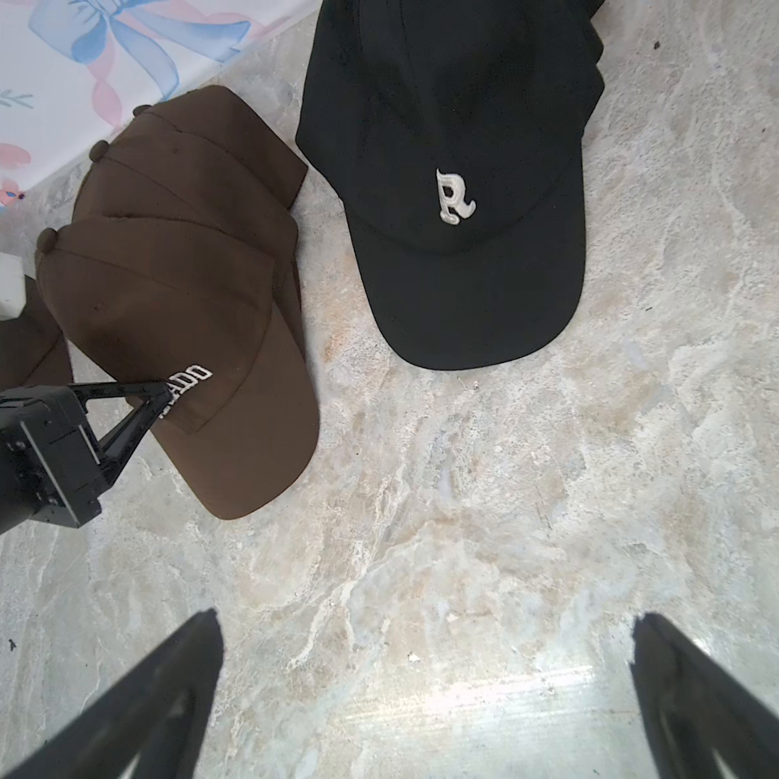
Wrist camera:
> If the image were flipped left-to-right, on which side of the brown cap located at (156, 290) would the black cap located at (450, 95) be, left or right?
Left
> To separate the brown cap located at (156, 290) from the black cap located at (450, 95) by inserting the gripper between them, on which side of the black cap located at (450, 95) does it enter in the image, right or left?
Left
